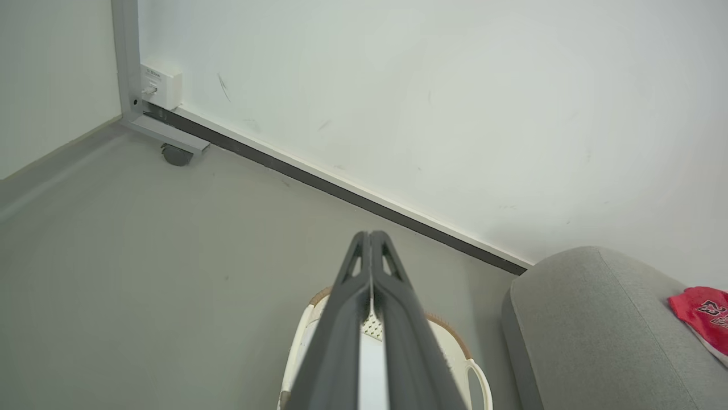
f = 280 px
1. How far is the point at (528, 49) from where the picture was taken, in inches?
22.2 inches
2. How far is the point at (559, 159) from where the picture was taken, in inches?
27.6 inches
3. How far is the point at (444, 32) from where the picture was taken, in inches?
22.2 inches
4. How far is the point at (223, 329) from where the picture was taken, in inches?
18.7 inches
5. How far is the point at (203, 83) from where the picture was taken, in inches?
27.0 inches
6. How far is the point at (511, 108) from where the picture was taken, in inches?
25.2 inches
